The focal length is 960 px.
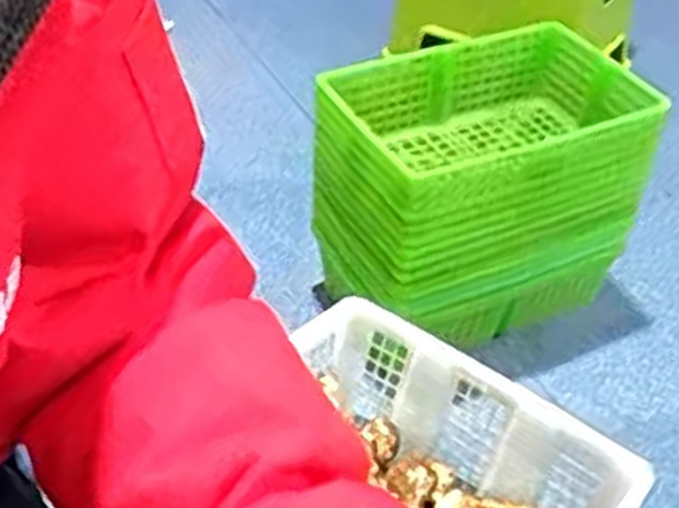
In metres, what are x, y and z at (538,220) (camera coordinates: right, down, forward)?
(0.222, -0.037, 1.069)

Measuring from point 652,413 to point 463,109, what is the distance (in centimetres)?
42.8

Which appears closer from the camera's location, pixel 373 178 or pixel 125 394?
pixel 125 394

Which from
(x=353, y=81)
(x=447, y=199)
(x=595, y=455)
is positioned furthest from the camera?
(x=353, y=81)

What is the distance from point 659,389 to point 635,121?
33.7 centimetres

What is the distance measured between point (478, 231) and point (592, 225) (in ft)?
0.567

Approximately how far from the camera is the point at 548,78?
1.206 metres

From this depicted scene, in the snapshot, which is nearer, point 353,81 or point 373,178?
point 373,178

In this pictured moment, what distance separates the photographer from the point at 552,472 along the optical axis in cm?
92.5

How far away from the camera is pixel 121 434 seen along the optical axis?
0.341 metres

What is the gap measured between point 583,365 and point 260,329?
0.848m

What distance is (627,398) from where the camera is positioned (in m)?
1.146

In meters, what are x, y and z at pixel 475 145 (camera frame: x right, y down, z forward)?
(0.165, -0.132, 1.163)

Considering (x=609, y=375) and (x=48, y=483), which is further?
(x=609, y=375)

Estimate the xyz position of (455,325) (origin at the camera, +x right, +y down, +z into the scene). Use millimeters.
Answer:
(140, 86, 1158)

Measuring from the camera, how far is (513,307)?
1.180 meters

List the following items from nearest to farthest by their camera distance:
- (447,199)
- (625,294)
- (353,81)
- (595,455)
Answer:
(595,455), (447,199), (353,81), (625,294)

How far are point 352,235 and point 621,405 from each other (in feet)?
1.260

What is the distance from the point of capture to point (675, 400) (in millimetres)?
1144

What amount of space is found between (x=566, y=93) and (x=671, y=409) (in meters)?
0.401

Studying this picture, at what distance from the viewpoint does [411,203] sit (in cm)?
93.7

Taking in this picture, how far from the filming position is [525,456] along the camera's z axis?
3.082 ft

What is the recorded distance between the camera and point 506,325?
1205 mm
